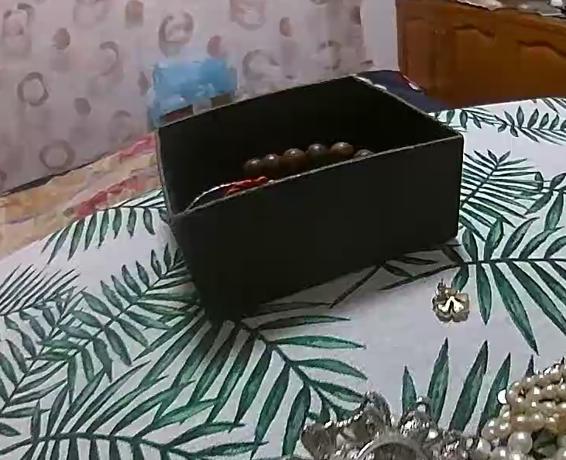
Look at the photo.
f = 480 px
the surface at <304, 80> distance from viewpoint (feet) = 7
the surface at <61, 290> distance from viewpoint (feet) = 1
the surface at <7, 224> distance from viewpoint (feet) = 4
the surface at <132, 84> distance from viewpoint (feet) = 6
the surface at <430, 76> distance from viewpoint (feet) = 7
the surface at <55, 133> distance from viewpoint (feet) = 6
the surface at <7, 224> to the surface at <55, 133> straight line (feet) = 3
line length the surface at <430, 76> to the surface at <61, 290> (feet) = 7
